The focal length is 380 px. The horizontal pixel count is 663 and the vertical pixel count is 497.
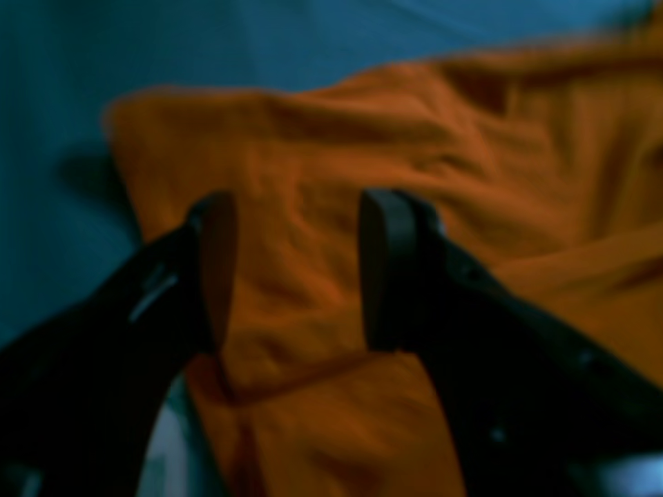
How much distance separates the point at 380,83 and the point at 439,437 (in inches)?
8.47

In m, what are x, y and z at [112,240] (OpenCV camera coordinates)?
(-0.123, -0.004, 0.203)

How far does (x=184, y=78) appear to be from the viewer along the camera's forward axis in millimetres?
236

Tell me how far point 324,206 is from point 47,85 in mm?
187

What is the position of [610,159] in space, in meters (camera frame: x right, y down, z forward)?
(0.188, -0.060, 0.262)

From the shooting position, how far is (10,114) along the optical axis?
0.692ft

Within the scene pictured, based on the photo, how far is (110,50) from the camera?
0.770 feet

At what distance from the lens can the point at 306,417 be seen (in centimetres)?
18.7

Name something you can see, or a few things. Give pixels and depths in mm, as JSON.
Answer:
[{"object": "wrinkled t-shirt", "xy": [483, 208], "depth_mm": 233}]

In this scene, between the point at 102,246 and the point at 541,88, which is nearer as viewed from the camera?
the point at 102,246

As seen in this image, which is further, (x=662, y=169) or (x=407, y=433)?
(x=662, y=169)

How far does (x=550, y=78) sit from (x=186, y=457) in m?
0.33

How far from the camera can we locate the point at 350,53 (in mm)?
261

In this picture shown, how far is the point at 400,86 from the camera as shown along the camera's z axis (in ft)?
0.83

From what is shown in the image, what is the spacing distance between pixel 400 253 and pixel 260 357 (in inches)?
4.83

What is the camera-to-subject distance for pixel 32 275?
0.624 feet

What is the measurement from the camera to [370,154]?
0.23 meters
